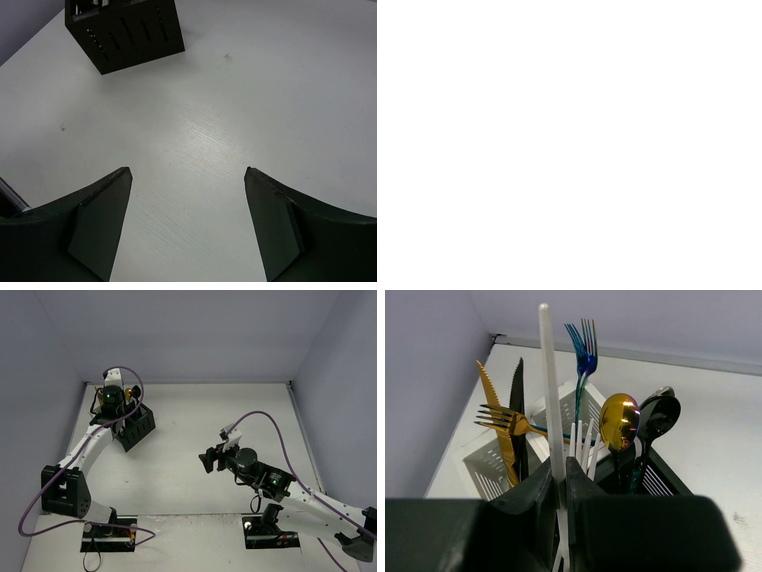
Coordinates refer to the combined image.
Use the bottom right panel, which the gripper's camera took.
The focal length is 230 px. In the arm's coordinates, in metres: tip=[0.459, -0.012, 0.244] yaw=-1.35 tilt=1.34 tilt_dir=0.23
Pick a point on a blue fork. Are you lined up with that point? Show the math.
Blue fork: at (585, 355)
Going straight down, the gripper lands at: (578, 509)
Error right in the image ≈ 0.017 m
Error up in the image ≈ 0.143 m
Image right, in the arm's axes = (cos(yaw), sin(yaw)) = (cos(-1.35), sin(-1.35)) = (0.219, -0.976)
Image up, in the arm's axes = (-sin(yaw), cos(yaw)) = (0.976, 0.219)
Move = error right · image right + error up · image up = 0.017 · (0.219, -0.976) + 0.143 · (0.976, 0.219) = (0.143, 0.015) m
New position = tip + move = (0.459, -0.012) + (0.143, 0.015) = (0.602, 0.003) m
Length of the move = √(0.143² + 0.015²) = 0.144 m
Lined up (within 0.02 m)? 0.144 ≥ 0.02, so no
